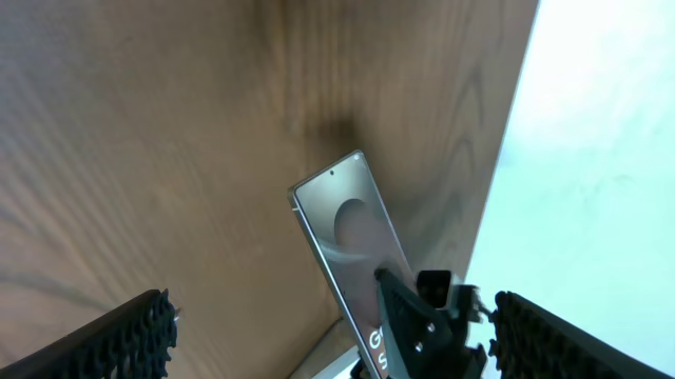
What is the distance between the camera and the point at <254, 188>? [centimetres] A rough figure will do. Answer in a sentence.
The depth of the point at <254, 188> is 30 centimetres.

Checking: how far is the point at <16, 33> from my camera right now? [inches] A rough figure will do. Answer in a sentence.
The estimated depth of the point at <16, 33> from the camera is 7 inches.

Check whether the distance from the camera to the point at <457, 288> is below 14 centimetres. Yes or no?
no

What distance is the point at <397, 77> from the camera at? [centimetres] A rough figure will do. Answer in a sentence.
Relative to the camera, the point at <397, 77> sits at a depth of 33 centimetres.

